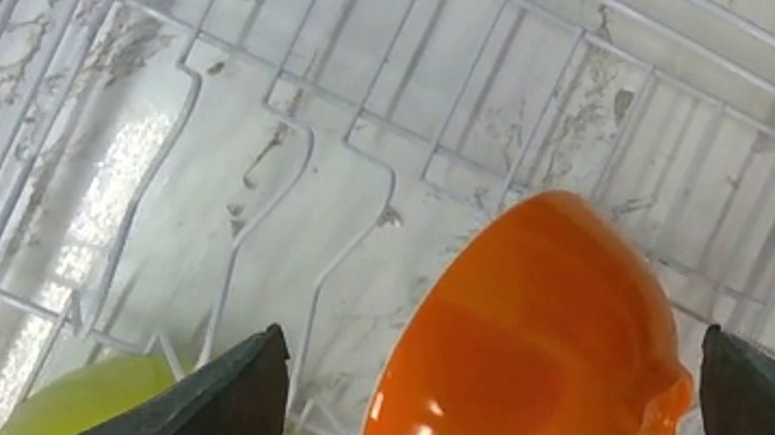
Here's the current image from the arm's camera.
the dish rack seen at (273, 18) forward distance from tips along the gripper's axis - 7.4 inches.
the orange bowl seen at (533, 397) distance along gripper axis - 1.0 inches.
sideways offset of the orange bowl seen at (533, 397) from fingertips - 0.4 inches right.
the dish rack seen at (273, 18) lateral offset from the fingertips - 3.2 inches left.
